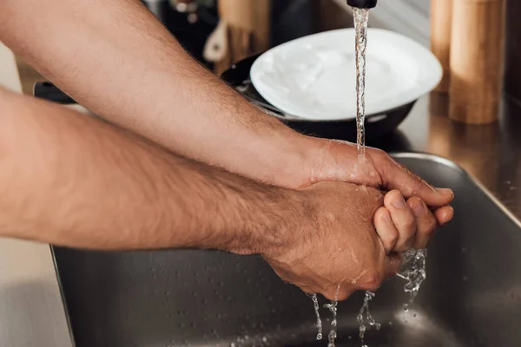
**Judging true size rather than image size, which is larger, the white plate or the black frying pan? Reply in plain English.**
Larger one: the black frying pan.

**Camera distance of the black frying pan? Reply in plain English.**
The camera is 1.50m from the black frying pan.

